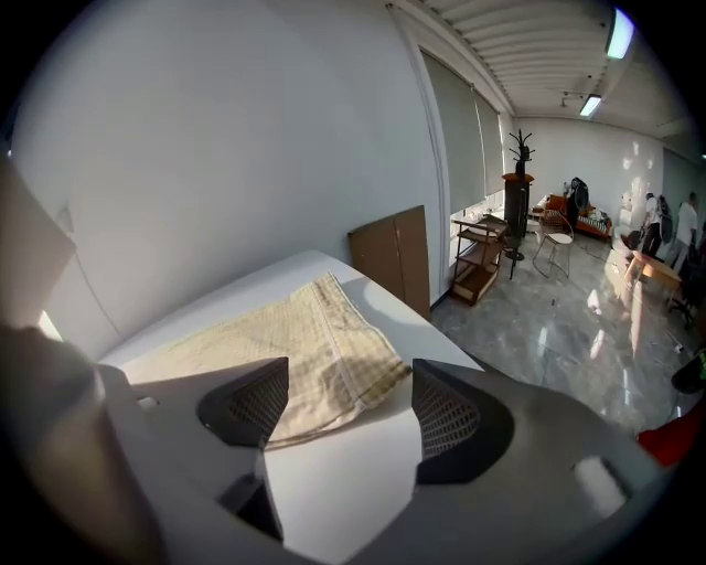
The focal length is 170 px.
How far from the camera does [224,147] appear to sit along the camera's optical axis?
1.237ft

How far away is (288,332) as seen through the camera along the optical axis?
0.188 metres

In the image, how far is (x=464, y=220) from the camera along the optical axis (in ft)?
5.944

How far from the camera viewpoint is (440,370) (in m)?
0.065

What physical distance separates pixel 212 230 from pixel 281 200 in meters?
0.262

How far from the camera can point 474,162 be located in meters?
1.604

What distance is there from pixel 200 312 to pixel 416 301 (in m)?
1.212

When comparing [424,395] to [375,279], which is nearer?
[424,395]

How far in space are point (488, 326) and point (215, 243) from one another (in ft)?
6.240

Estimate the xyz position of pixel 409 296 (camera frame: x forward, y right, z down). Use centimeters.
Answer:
(110.2, 40.3, 12.0)

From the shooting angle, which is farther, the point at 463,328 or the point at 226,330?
the point at 463,328

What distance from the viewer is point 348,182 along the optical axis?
661 mm

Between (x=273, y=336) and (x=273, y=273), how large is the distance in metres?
0.249

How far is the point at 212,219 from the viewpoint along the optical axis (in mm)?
435

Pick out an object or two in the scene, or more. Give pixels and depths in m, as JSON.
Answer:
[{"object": "shelf cart", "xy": [481, 259], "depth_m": 1.230}]

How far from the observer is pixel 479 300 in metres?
1.433

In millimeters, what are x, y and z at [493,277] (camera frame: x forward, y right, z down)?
(1517, 1586, -15)

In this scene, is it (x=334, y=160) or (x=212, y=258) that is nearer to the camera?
(x=212, y=258)
